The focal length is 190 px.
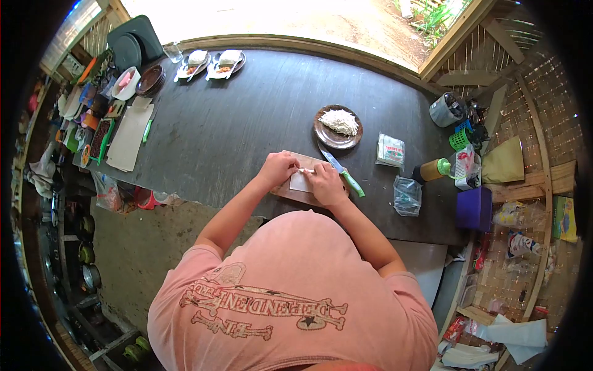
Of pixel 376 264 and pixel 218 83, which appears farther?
pixel 218 83

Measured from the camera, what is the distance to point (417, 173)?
68.1 cm

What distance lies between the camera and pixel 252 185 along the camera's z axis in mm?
509

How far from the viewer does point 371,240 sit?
0.469 m

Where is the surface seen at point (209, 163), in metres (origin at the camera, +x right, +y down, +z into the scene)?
(-0.338, -0.112, 0.655)

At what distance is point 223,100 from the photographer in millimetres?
692

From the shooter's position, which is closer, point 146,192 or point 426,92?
point 426,92

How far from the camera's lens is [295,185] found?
0.646 metres

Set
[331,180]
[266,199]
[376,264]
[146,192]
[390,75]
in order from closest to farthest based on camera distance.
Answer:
[376,264] → [331,180] → [266,199] → [390,75] → [146,192]

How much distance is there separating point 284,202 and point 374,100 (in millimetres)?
600

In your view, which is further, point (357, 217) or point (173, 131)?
point (173, 131)

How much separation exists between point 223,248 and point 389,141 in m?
0.689

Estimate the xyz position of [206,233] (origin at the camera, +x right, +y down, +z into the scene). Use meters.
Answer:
(-0.238, 0.104, 0.435)

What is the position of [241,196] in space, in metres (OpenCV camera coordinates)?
(-0.153, 0.010, 0.487)

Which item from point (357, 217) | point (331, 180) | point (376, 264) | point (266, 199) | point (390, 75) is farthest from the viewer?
point (390, 75)

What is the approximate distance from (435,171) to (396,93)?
450 millimetres

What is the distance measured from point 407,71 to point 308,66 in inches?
20.71

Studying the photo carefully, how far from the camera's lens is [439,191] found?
70.6 centimetres

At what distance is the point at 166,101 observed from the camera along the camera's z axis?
27.16 inches

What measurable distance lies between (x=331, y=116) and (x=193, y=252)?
0.642 m

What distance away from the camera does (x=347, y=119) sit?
26.88 inches

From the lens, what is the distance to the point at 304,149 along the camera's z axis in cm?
68.2

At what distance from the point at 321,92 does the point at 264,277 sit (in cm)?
72.7
